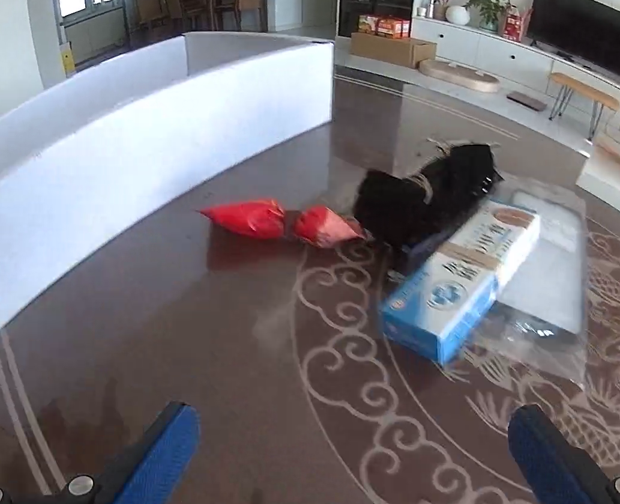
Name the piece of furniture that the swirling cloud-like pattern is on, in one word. Table
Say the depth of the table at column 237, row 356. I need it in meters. approximately 0.192 m
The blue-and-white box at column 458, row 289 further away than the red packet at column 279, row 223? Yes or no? no
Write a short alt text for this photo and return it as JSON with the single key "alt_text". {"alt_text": "A red twisted packet, a black bundle, a blue-and-white box and clear packaging on a dark patterned tabletop, with a curved white barrier behind and two gripper fingers in front."}
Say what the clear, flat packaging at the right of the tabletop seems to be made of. Transparent plastic
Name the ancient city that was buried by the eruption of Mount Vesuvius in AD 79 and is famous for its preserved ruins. Pompeii
